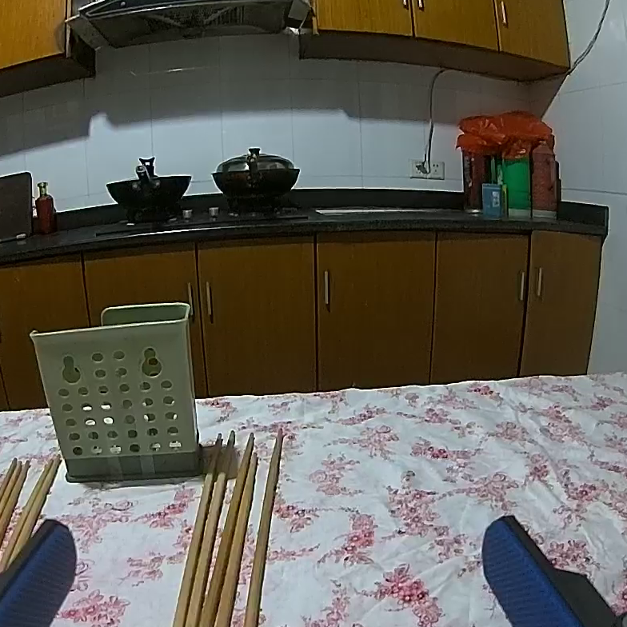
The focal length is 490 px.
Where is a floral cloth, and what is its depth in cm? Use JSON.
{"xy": [445, 507], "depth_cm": 37.4}
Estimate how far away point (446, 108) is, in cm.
189.4
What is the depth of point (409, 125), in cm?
191.8
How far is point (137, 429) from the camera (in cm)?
41.4
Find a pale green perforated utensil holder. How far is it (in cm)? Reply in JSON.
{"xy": [119, 395], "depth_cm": 39.8}
